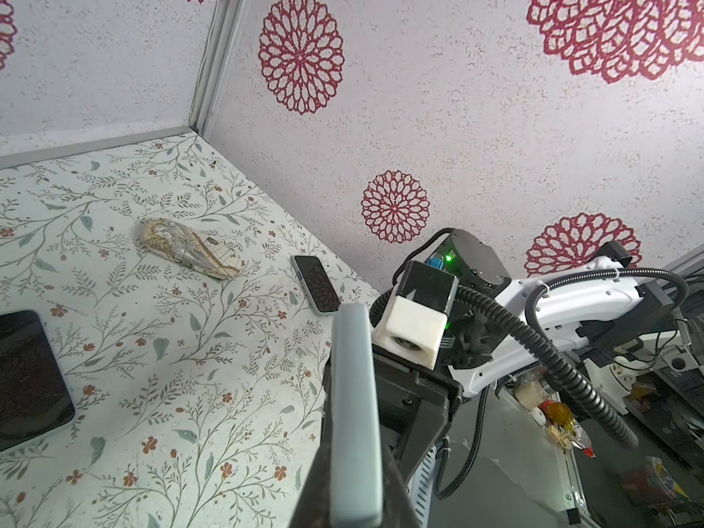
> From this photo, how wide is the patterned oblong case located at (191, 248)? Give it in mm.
57 mm
